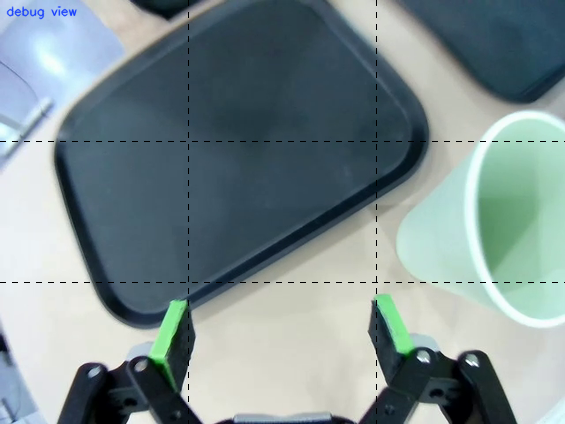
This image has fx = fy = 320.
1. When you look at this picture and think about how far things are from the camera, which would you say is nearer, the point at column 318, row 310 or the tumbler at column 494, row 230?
the tumbler at column 494, row 230
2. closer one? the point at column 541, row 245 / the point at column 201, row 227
the point at column 541, row 245
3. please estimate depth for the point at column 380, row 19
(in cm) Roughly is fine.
28 cm
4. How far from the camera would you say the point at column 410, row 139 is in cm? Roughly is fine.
26 cm
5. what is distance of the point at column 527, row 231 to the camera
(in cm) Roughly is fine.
16 cm
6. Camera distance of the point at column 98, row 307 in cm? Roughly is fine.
28 cm
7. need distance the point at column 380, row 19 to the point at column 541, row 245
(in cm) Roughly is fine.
27 cm
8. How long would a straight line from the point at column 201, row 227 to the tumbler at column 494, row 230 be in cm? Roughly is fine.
24 cm
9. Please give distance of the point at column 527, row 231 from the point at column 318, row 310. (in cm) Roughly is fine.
17 cm
